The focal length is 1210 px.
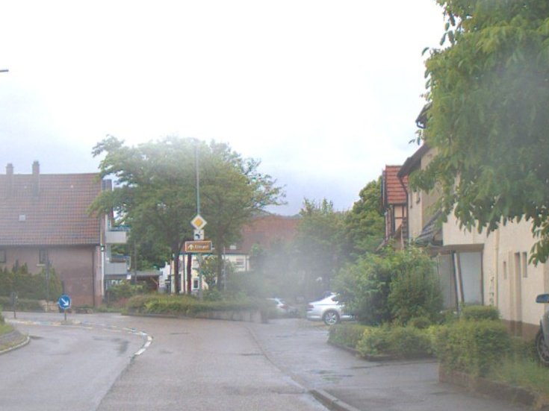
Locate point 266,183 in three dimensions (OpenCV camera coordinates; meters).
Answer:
(-0.44, -1.06, 61.98)

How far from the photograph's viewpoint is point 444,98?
15.9 metres

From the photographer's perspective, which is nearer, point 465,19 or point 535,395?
point 535,395

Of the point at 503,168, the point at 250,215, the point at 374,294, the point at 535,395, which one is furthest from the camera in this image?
the point at 250,215

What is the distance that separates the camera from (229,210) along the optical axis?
67.3 m

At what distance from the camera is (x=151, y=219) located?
68239mm

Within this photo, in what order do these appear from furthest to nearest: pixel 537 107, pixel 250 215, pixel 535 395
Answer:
pixel 250 215, pixel 537 107, pixel 535 395

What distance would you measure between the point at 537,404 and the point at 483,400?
1514mm

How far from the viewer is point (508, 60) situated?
14.8 m

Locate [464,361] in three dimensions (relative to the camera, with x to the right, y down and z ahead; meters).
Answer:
(2.76, 2.16, 17.50)

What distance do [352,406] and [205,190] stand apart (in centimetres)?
4479

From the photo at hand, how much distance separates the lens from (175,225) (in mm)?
67882

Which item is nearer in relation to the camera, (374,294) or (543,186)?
(543,186)

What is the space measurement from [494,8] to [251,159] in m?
45.8

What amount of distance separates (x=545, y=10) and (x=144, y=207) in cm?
4753

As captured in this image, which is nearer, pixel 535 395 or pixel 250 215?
pixel 535 395

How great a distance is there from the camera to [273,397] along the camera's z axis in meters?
18.0

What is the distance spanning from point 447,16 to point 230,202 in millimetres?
44067

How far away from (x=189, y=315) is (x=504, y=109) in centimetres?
4476

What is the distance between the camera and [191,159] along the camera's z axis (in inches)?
2559

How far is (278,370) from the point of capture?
2392 cm

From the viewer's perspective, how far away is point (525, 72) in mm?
16728

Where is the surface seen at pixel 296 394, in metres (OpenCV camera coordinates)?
(0.35, 2.83, 18.83)
